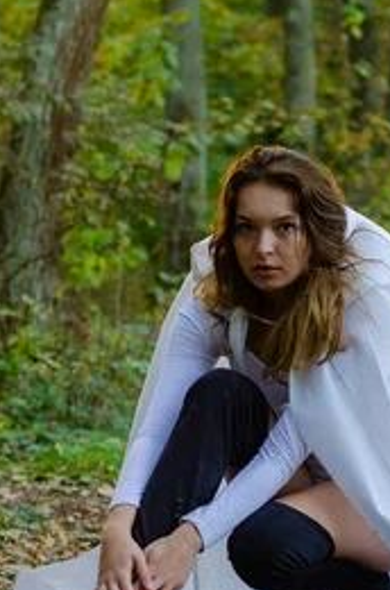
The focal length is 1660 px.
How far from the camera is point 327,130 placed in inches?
630

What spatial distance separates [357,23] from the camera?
1595 cm

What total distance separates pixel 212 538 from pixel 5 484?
13.3ft

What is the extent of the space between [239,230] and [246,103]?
631 inches

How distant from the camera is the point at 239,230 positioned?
4.60m

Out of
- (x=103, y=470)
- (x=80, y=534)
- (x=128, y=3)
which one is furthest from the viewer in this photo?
(x=128, y=3)

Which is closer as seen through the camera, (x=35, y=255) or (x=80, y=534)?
(x=80, y=534)

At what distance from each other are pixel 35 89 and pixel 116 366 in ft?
5.86

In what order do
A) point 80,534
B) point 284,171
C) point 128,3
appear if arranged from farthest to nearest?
point 128,3
point 80,534
point 284,171

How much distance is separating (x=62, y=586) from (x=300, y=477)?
0.86m

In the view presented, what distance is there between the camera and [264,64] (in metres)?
19.4

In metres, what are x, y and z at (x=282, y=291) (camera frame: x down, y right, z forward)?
(-0.01, 0.25, 4.69)

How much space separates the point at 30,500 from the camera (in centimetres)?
796

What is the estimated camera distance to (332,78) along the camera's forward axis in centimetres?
1896

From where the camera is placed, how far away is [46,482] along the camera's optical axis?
8.44 m

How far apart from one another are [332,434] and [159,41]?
811 centimetres

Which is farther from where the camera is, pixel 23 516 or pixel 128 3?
pixel 128 3

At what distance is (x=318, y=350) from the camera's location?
14.9 ft

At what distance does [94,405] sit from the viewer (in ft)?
32.7

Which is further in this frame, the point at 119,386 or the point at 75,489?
the point at 119,386

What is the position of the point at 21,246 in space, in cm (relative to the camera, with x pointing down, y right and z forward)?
(-30, -108, 1042)

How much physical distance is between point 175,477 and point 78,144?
6267 mm

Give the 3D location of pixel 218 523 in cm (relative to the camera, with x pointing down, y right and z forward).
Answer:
(61, 6, 439)
